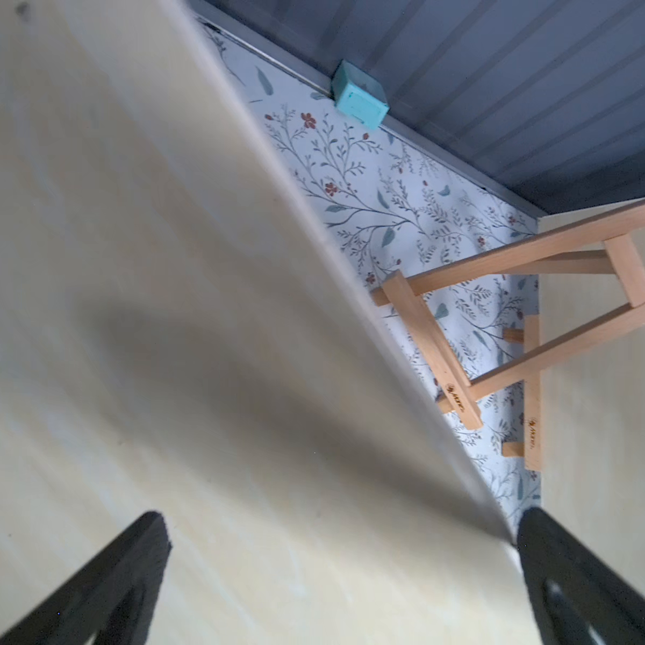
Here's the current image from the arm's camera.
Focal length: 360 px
Question: The small mint box is how far from the camera? [cm] Use a full sentence.
Answer: The estimated depth of the small mint box from the camera is 41.9 centimeters.

Question: Looking at the picture, what's the actual width of the small mint box? [cm] Use a full sentence.
Answer: To grasp the small mint box, the gripper must open about 7.3 centimeters.

